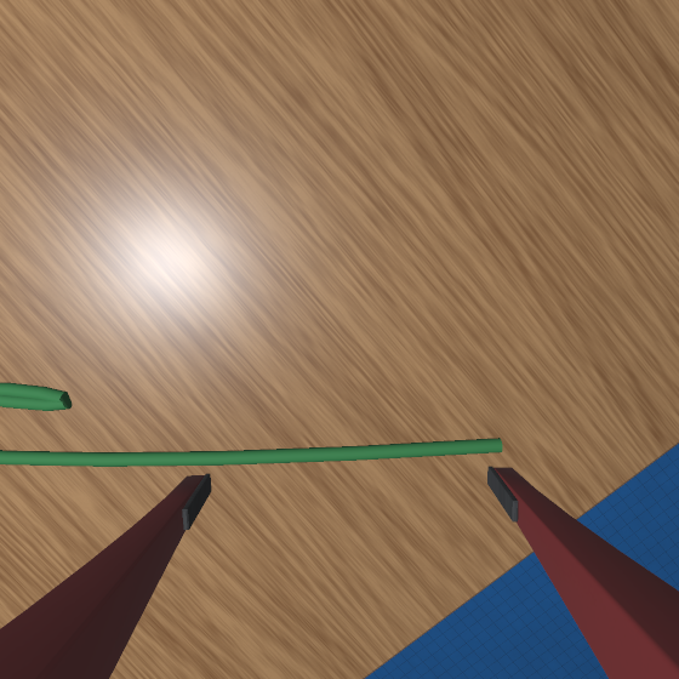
Q: I want the one farther from the camera, point (519, 614) or point (303, 541).
A: Point (519, 614).
Q: How far does the camera sit from point (257, 150)? Round it.
A: 0.19 meters.
Q: Can you measure point (592, 121) to point (303, 541)? Round it.
A: 0.21 meters.
Q: Point (443, 90) to point (164, 96), how far? Round it.
A: 0.11 meters.
Q: Give me the range from the camera to point (164, 96). Round it.
A: 0.19 meters.
Q: camera to point (443, 90) distance pls
Round it.
A: 0.19 meters.
Q: Estimate how far from the lens point (398, 320) is. Round it.
A: 0.20 meters.
Q: Is the gap between the camera and point (592, 121) smaller than 0.08 meters? (yes/no)
A: No.
